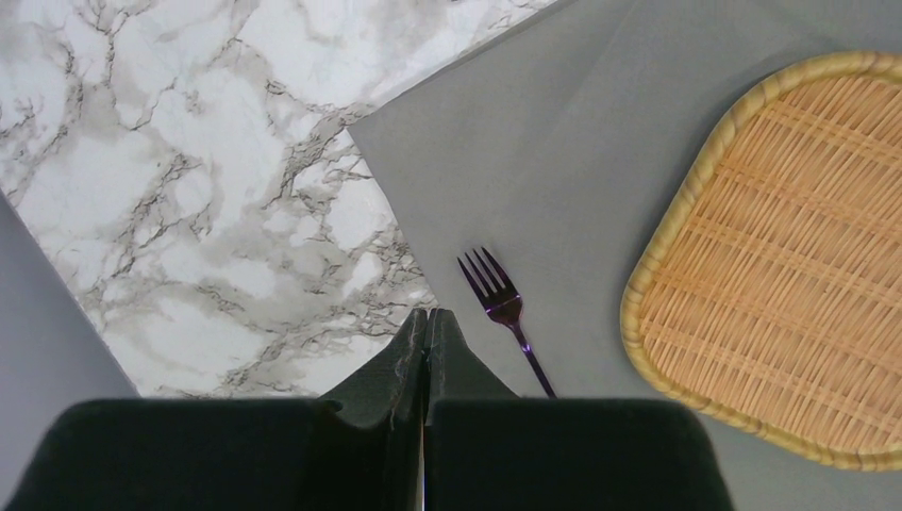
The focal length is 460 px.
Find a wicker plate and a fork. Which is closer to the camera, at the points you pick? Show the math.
Wicker plate: at (762, 318), depth ≈ 26.3 cm
Fork: at (499, 297), depth ≈ 29.3 cm
Comparison: 26.3 < 29.3
Closer: wicker plate
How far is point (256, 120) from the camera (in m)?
0.30
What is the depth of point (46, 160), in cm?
34.0
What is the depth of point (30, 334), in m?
0.38
